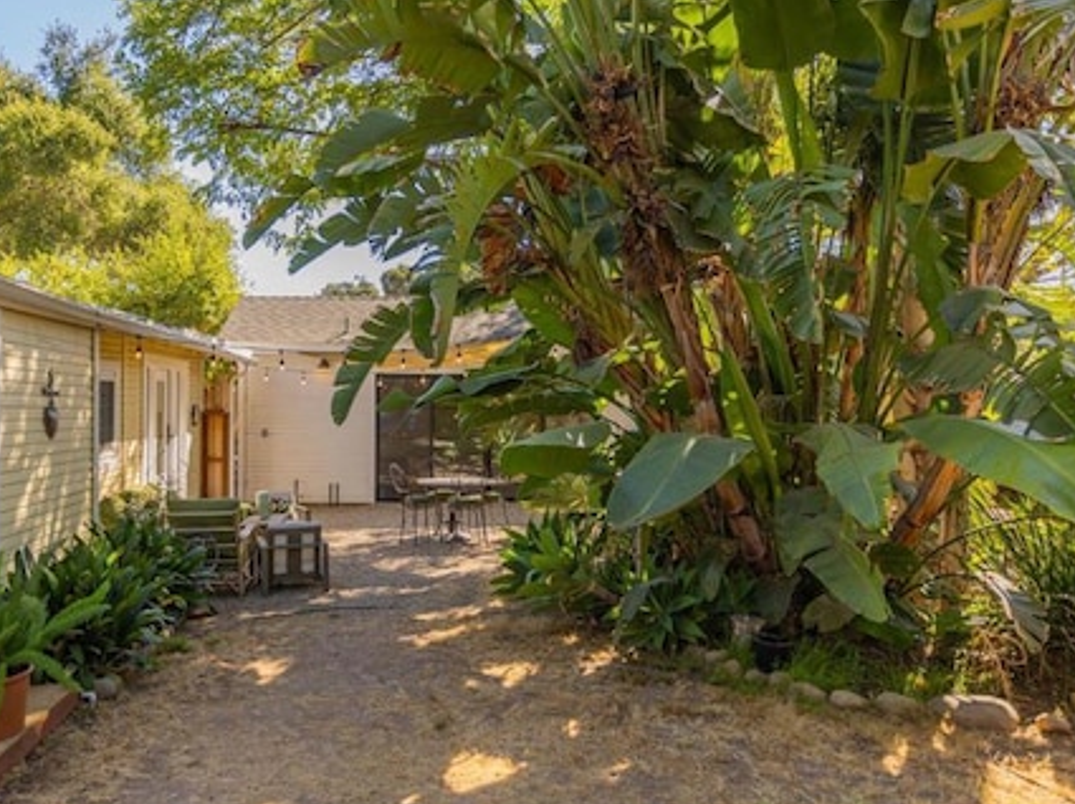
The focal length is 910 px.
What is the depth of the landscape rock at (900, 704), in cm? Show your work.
Edge pixels: (873, 699), (922, 711)
Real size ≈ 27.5 cm
Size in the image = √((922 - 873)² + (711 - 699)²) = 50 px
Distance from the camera = focal length · real size / size in the image = 910 · 27.5 / 50 = 500.5 cm
